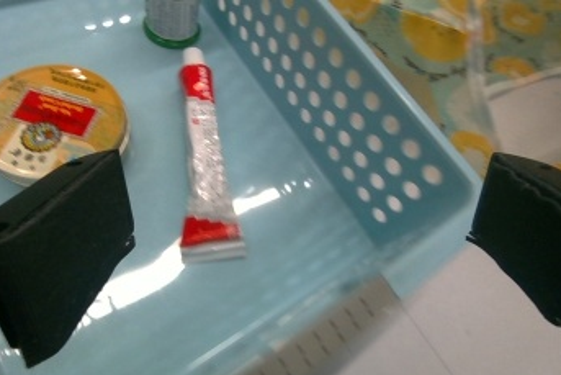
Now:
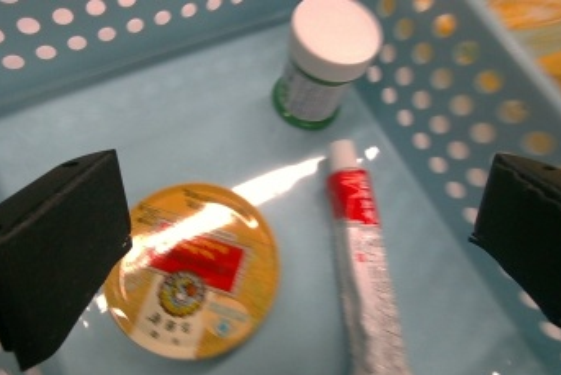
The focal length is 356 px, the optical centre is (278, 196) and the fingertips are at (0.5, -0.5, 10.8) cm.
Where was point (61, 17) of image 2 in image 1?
out of view
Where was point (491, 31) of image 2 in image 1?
out of view
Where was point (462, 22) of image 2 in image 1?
out of view
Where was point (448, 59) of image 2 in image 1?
out of view
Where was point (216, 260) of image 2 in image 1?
[72, 116]
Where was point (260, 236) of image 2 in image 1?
[111, 101]
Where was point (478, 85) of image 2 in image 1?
out of view
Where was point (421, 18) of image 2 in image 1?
out of view
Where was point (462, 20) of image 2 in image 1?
out of view
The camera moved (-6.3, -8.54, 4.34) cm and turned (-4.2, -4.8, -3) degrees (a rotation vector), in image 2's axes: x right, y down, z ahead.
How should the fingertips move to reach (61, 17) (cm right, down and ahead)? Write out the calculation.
In image 1: out of view, so can't triangulate
Estimated depth ≈ 15.8 cm
Right of the camera ≈ -9.7 cm
Down from the camera ≈ -8.1 cm
Offset = (right, down, depth) - fingertips = (-9.7, -8.1, 15.8) - (0.5, -0.5, 10.8) = (-10.2, -7.6, 5.0) cm
Between the fingers? no
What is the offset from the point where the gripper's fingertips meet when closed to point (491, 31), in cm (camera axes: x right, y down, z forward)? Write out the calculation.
In image 1: out of view, so can't triangulate
Estimated depth ≈ 13.2 cm
Right of the camera = (x - centre x) * depth / focal length = (491 - 278) * 13.2 / 356 = 7.9 cm
Down from the camera = (y - centre y) * depth / focal length = (31 - 196) * 13.2 / 356 = -6.1 cm
Offset = (right, down, depth) - fingertips = (7.9, -6.1, 13.2) - (0.5, -0.5, 10.8) = (7.4, -5.6, 2.4) cm
Between the fingers? no
